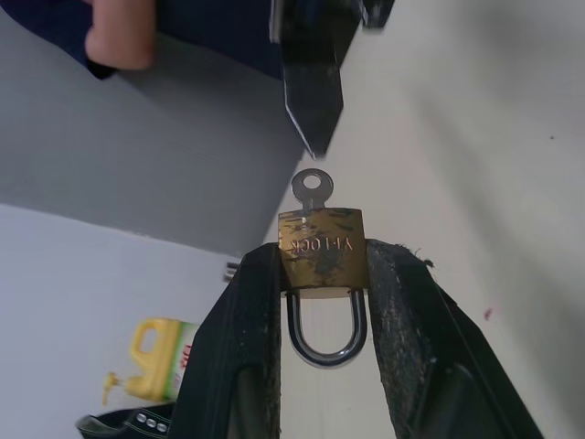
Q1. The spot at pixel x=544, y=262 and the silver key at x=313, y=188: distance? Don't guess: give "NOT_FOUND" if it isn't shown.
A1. Approximately 121 millimeters.

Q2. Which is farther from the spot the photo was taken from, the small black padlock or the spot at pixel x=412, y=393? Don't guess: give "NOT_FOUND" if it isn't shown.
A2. NOT_FOUND

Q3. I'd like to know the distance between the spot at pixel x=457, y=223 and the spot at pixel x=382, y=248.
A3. It's about 156 millimeters.

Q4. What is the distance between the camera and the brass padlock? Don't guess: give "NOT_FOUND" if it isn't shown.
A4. Roughly 92 millimeters.

